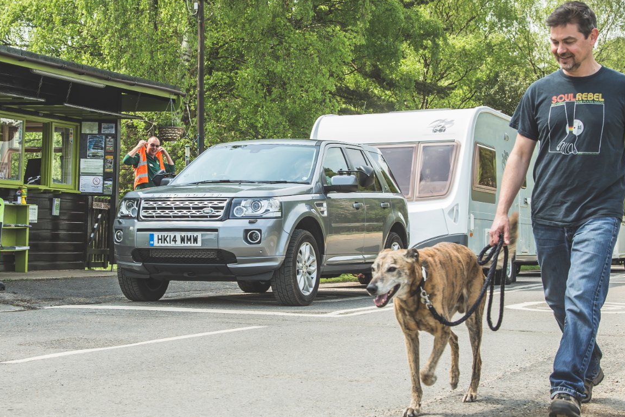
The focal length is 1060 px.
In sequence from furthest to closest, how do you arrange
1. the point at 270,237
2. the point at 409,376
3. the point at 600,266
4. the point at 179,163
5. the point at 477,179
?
the point at 179,163, the point at 477,179, the point at 270,237, the point at 409,376, the point at 600,266

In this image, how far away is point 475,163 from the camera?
727 inches

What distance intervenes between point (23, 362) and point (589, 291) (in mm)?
4220

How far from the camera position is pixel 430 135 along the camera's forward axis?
18.6 meters

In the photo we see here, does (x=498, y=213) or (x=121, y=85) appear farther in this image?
(x=121, y=85)

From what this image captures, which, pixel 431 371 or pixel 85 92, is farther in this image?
pixel 85 92

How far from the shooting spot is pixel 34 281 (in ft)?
54.2

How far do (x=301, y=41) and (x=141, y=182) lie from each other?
48.4 ft

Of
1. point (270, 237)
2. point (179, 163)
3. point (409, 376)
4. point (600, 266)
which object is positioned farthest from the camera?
point (179, 163)

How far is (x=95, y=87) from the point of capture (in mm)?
19820

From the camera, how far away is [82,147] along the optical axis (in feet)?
68.5

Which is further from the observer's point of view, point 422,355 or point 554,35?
point 422,355

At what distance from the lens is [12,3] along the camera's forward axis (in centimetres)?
3586

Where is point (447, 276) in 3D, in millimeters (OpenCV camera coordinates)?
(787, 394, 6294)

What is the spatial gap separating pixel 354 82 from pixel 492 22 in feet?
47.1

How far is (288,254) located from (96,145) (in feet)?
29.9

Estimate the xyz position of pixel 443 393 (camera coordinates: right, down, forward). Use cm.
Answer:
(80, 114, 665)

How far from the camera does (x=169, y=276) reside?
13103 mm

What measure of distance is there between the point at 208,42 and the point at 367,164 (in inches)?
754

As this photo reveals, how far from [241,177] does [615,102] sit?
27.5 ft

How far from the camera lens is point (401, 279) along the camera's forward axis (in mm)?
5931

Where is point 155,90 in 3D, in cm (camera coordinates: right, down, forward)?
(-303, -228, 2028)

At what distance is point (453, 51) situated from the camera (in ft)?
178
